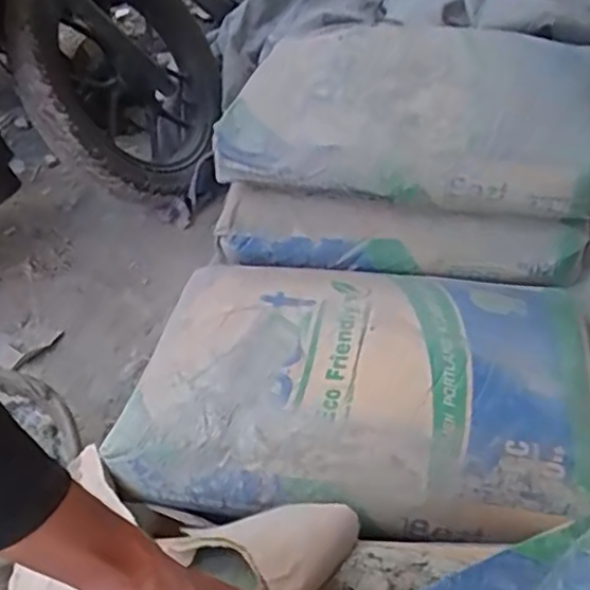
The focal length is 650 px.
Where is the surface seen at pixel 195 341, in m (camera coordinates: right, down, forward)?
(-0.134, 0.063, 0.869)

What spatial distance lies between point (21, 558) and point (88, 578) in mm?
48

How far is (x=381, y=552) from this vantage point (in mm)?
650

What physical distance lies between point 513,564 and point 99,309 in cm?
100.1

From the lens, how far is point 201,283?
100.5cm

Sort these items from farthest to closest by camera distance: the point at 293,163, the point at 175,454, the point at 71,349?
the point at 71,349 → the point at 293,163 → the point at 175,454

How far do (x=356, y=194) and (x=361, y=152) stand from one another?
6.2cm

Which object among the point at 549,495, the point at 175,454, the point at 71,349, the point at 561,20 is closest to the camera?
the point at 549,495

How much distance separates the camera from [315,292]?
92.2 centimetres

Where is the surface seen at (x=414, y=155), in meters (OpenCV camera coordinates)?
(0.168, -0.196, 0.912)

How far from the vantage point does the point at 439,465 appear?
0.689 m

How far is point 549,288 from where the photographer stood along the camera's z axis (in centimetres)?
97.7

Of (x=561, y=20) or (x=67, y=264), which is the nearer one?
(x=561, y=20)

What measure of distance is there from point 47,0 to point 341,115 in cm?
60.1

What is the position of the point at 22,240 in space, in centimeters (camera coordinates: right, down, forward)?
(-57.8, -11.4, 139.2)

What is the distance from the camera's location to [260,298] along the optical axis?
932mm

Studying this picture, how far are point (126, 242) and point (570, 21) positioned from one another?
89.9 centimetres

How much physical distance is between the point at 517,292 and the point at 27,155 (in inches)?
49.07

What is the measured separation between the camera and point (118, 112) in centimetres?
135.4

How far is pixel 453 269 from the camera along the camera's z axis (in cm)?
97.1

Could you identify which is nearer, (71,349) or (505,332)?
(505,332)

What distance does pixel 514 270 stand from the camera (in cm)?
101.2

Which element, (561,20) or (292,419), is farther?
(561,20)
